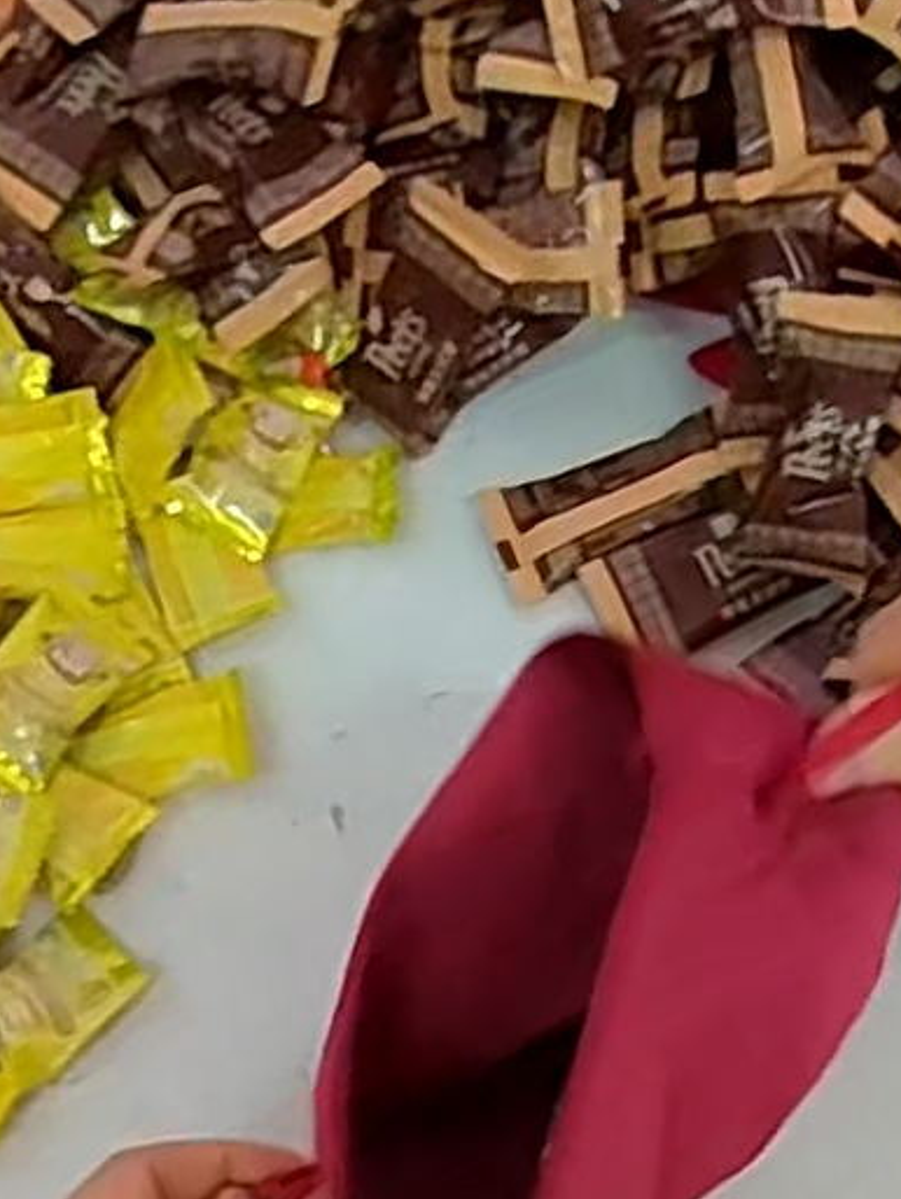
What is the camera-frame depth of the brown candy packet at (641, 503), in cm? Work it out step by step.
Opposite edges: (495, 551), (768, 445)
True size across the line of sight: about 8.5 cm
Size in the image = sqrt((768 - 495)^2 + (551 - 445)^2) = 293 px
Focal length: about 1510 px
Depth = focal length * true size / size in the image = 1510 * 8.5 / 293 = 43.8 cm
